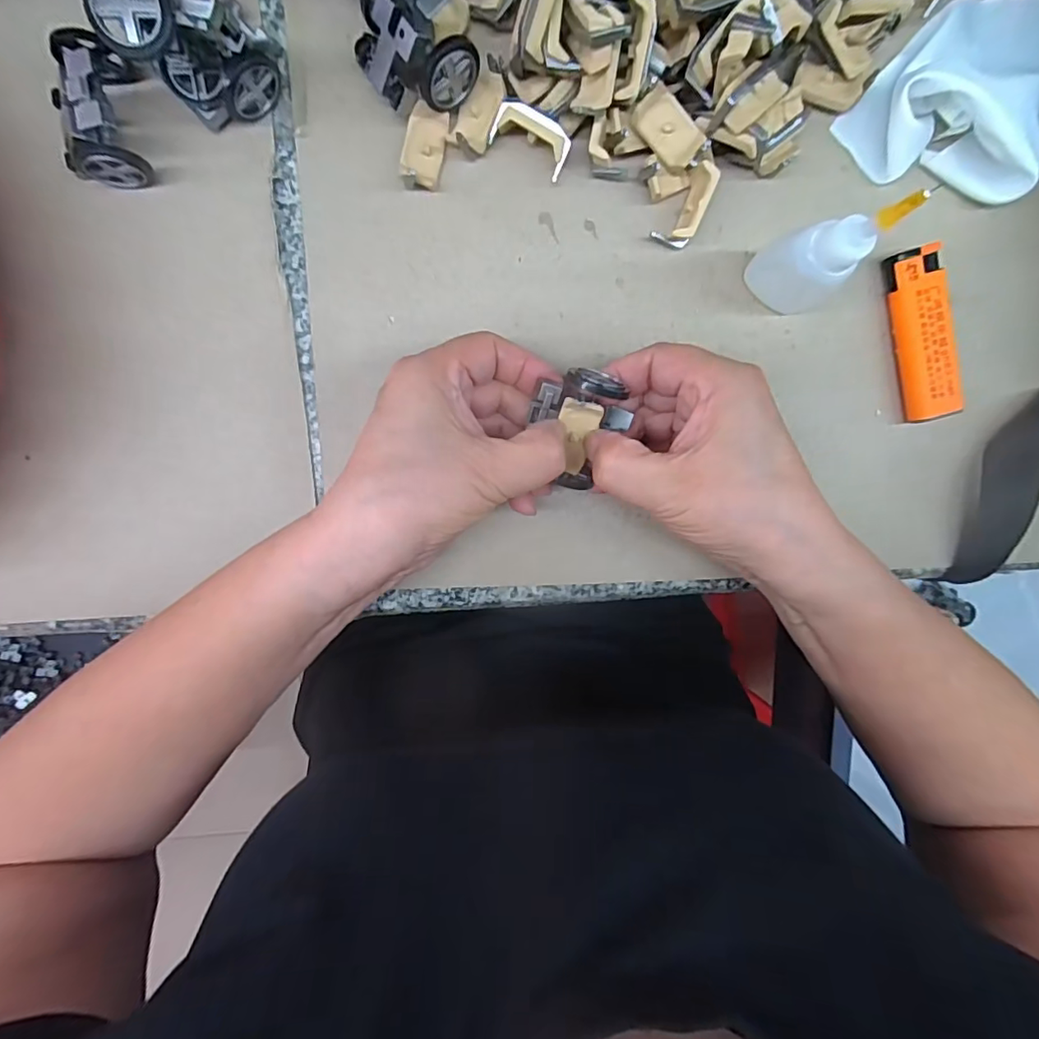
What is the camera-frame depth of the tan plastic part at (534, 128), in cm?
23.9
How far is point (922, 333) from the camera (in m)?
0.25
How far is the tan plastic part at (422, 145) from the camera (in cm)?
24.1
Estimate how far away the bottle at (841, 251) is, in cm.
21.4
